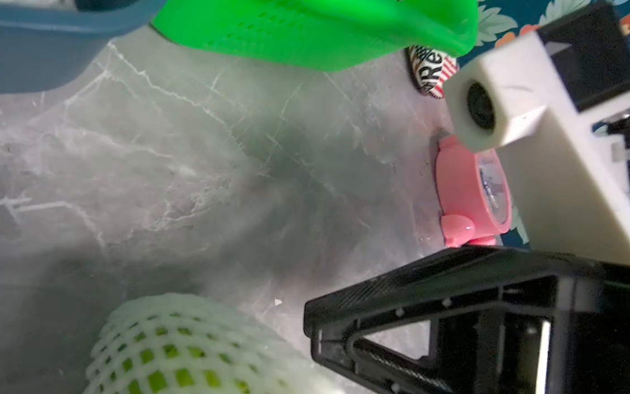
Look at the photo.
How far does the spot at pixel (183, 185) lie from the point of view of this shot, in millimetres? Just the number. 191
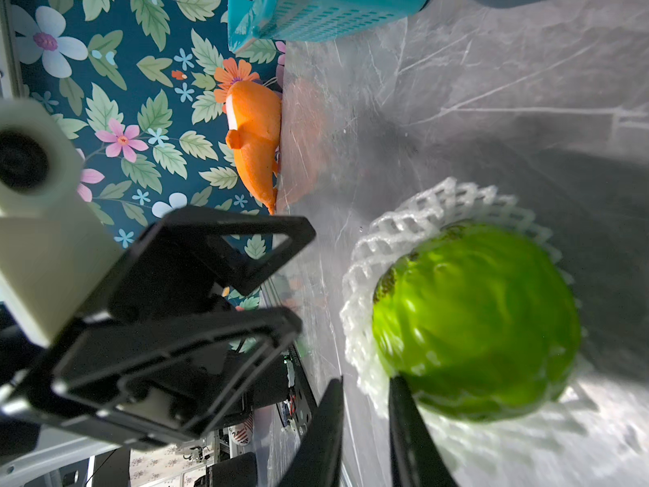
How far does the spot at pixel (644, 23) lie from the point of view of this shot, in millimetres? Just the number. 78
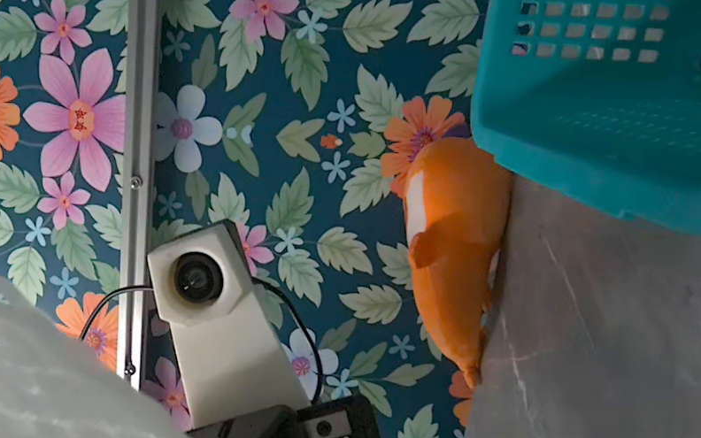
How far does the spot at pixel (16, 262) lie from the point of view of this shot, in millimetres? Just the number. 660
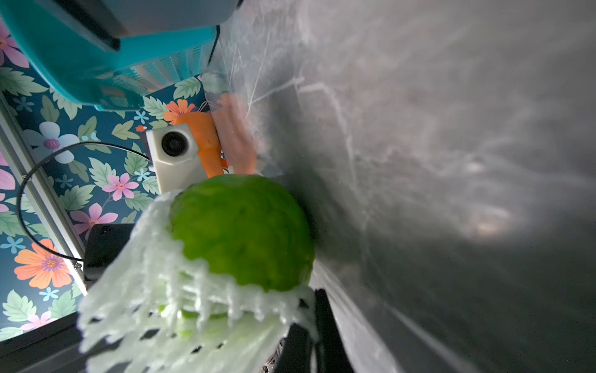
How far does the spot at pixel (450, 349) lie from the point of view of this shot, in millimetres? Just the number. 54
